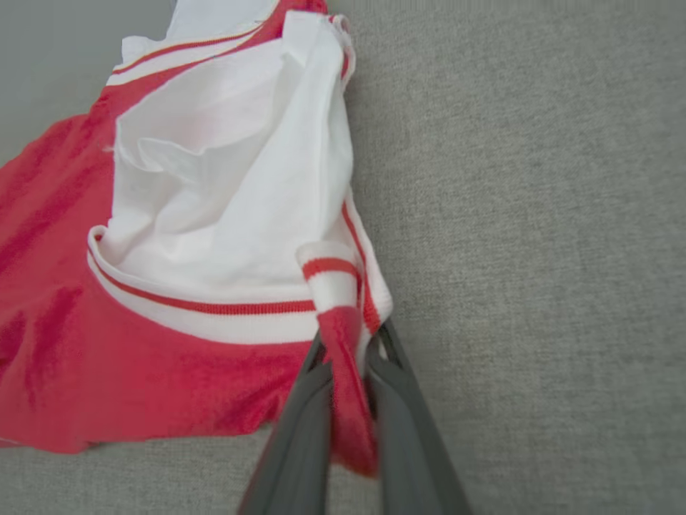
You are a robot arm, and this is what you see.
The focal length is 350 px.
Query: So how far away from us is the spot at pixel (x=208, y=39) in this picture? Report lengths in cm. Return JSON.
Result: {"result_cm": 20.1}
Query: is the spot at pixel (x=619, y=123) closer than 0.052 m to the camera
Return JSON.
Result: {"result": false}
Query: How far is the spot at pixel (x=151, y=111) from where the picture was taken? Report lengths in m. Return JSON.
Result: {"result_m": 0.133}
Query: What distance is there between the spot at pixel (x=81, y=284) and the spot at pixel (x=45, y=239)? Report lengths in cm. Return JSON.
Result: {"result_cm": 5.6}
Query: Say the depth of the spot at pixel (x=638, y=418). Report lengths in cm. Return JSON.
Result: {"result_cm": 8.3}
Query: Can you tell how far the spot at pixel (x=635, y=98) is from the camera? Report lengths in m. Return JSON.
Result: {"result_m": 0.113}
